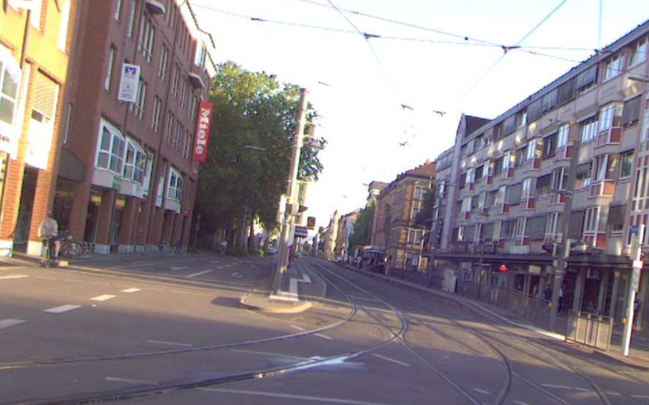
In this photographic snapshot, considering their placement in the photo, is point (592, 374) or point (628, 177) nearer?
point (592, 374)

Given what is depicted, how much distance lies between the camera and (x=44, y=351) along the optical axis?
27.6 ft

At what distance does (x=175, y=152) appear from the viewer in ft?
185

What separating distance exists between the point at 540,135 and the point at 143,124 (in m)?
29.2

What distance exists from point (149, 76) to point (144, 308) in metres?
31.9

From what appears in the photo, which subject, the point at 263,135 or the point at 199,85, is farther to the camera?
the point at 263,135

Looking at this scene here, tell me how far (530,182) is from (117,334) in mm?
48179

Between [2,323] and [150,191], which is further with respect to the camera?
[150,191]

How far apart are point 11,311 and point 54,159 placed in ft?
61.8

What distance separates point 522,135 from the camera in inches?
2306

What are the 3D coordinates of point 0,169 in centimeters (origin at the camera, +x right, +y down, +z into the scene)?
(-974, -90, 2310)

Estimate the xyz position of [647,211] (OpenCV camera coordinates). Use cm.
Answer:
(1634, 44, 3474)

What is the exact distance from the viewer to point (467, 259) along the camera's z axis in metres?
68.9

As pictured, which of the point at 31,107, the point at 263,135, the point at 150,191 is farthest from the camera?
the point at 263,135

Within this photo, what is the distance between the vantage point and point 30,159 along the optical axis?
1098 inches

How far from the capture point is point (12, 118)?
938 inches

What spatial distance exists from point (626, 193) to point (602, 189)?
2.40m

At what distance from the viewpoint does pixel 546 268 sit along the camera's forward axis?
4671cm

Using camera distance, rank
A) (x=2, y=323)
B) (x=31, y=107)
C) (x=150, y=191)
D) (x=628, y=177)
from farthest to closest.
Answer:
(x=150, y=191)
(x=628, y=177)
(x=31, y=107)
(x=2, y=323)

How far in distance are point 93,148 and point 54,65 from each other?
22.7 ft

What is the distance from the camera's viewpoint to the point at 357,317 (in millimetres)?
19395

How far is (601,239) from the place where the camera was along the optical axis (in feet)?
133

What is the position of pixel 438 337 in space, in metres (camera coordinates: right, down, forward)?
(2.66, 3.05, 16.34)
